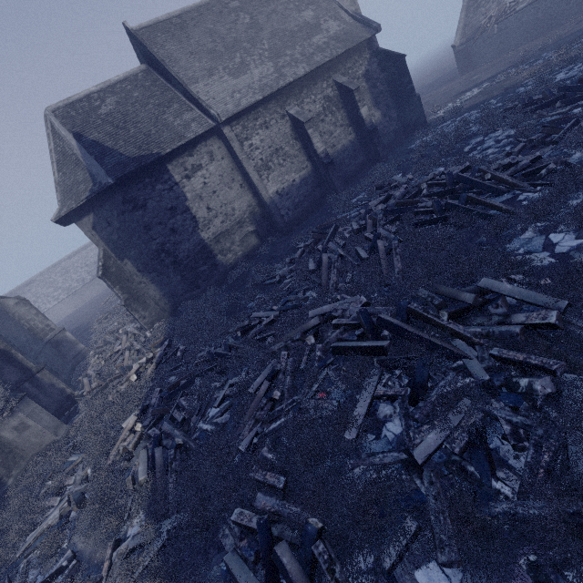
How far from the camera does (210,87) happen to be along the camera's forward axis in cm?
1565

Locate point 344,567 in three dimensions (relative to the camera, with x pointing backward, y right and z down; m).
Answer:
(-3.66, 0.67, 3.47)

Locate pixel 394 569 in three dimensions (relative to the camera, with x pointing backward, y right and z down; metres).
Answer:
(-3.36, 1.19, 3.21)

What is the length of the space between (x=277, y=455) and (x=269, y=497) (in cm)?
80

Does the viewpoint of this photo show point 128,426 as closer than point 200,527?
No

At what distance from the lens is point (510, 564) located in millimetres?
2854

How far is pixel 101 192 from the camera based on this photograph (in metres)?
13.9

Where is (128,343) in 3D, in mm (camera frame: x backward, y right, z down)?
(-15258, -8511, 2742)

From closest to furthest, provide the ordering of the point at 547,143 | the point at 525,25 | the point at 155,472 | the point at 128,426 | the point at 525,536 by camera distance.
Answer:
the point at 525,536, the point at 155,472, the point at 128,426, the point at 547,143, the point at 525,25

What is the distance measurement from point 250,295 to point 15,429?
933cm

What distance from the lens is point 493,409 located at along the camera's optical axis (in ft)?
13.4

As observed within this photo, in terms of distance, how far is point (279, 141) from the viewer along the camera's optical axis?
1694 centimetres

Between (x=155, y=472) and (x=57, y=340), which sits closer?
(x=155, y=472)

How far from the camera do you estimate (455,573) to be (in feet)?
10.3

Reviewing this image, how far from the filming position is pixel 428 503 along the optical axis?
360 centimetres

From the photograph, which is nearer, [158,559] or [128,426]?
[158,559]

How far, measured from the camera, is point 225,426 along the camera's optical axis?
6391 mm

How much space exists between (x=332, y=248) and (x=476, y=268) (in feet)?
17.7

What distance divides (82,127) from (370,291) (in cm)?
1628

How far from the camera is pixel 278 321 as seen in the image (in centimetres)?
929

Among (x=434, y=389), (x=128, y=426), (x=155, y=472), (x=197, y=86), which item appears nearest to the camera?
(x=434, y=389)

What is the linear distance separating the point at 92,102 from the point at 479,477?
20.9m

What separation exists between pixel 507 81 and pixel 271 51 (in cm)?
1589
